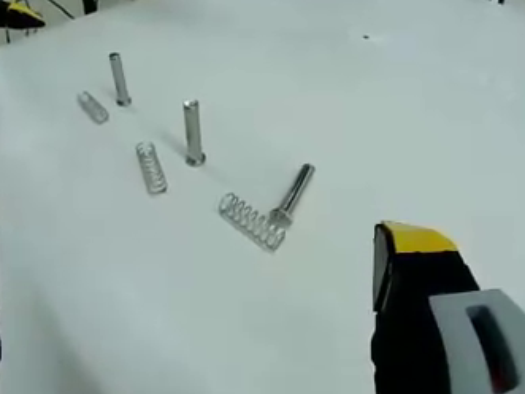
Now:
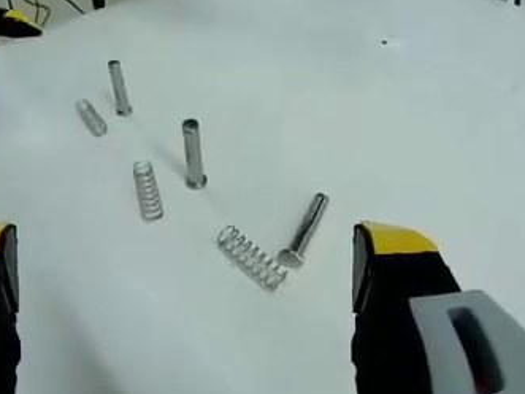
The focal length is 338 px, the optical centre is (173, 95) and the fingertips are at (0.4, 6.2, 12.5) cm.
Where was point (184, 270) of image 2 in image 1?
[189, 236]
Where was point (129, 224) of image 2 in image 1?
[133, 200]
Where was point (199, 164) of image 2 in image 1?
[198, 143]
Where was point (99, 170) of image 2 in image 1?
[101, 154]
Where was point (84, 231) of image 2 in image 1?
[92, 207]
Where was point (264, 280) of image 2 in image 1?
[264, 241]
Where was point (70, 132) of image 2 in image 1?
[73, 121]
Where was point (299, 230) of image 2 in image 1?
[288, 193]
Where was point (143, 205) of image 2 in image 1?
[148, 181]
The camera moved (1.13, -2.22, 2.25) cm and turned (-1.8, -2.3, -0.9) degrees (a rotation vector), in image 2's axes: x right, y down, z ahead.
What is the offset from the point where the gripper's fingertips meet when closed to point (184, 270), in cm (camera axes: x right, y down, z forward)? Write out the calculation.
Match in image 1: (189, 236)
Lens distortion: too large to triangulate
Depth by eye ≈ 19.4 cm
Right of the camera ≈ 0.7 cm
Down from the camera ≈ 11.2 cm
Offset = (right, down, depth) - fingertips = (0.7, 11.2, 19.4) - (0.4, 6.2, 12.5) = (0.3, 5.0, 6.9) cm
Between the fingers? no
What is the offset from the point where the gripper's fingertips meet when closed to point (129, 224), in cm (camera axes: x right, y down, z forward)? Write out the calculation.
Match in image 1: (133, 200)
Lens distortion: too large to triangulate
Depth by eye ≈ 23.2 cm
Right of the camera ≈ -3.2 cm
Down from the camera ≈ 9.4 cm
Offset = (right, down, depth) - fingertips = (-3.2, 9.4, 23.2) - (0.4, 6.2, 12.5) = (-3.6, 3.2, 10.7) cm
Between the fingers? no
